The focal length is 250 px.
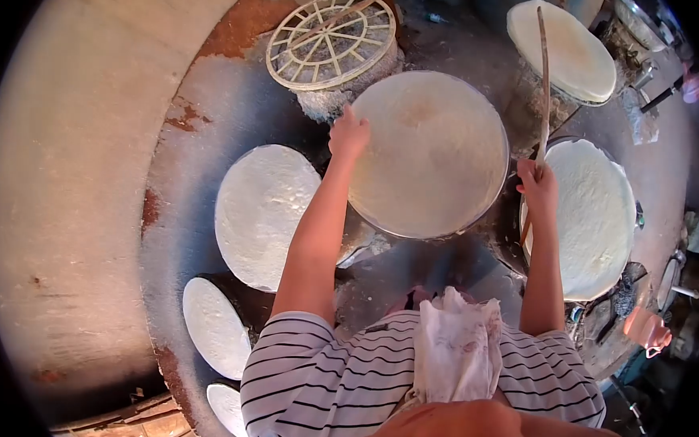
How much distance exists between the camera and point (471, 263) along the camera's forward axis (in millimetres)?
1183

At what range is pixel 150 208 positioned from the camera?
656 millimetres

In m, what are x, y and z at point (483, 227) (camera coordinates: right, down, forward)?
(0.493, 0.035, 0.808)

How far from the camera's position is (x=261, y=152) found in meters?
0.602

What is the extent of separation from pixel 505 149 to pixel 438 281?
0.964 metres

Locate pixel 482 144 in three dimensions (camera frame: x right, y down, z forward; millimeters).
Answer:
(267, -147, 423)

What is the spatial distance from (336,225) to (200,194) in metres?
0.724

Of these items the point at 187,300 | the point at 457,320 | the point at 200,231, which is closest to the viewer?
the point at 457,320

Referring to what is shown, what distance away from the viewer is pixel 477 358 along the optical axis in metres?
0.177

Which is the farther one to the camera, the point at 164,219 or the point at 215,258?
the point at 215,258

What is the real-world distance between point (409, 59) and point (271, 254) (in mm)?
1474

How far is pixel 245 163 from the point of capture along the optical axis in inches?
24.16

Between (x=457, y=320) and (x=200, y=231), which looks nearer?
(x=457, y=320)

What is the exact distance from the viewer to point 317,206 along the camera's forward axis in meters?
0.393

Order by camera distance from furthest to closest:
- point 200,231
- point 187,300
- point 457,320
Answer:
point 200,231, point 187,300, point 457,320

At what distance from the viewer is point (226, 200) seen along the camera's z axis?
2.095 ft

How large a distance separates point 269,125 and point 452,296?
3.229 feet

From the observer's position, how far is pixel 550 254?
0.279m

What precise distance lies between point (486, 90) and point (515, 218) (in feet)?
3.924

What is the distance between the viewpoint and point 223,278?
70.5 cm

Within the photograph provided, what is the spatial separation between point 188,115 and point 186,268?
601 mm

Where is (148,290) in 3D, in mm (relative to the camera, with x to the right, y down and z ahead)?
(-767, 282, 669)
